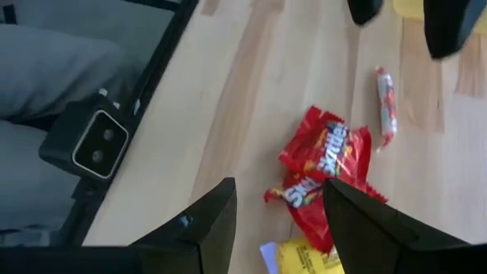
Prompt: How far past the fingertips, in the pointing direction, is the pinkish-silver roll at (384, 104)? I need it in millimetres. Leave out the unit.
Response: 148

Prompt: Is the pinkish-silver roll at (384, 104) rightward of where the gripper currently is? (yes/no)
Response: Yes

